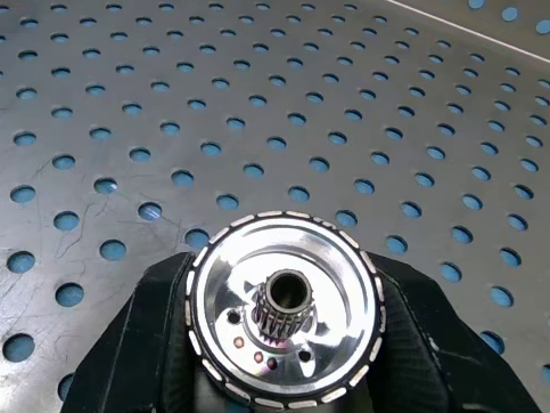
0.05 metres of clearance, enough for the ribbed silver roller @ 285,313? yes
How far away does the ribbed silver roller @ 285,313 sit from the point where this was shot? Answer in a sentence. The range from the camera to the ribbed silver roller @ 285,313 is 0.075 metres.
